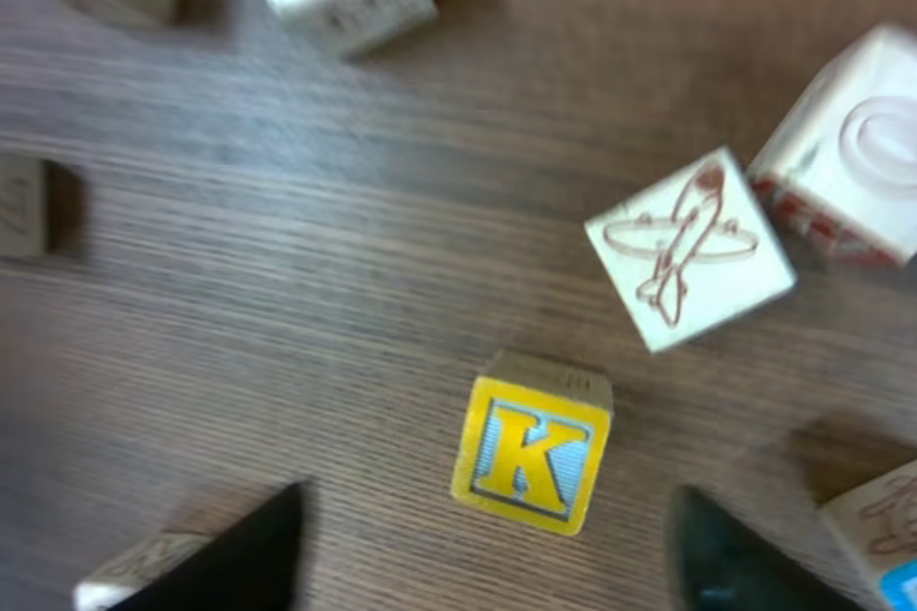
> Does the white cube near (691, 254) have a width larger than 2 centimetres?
Yes.
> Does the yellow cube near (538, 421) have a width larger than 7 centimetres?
No.
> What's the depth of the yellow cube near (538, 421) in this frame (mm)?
Around 117 millimetres.
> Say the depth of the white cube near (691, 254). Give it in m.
Around 0.109 metres.
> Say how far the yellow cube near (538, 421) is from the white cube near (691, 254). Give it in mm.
Around 46 millimetres.
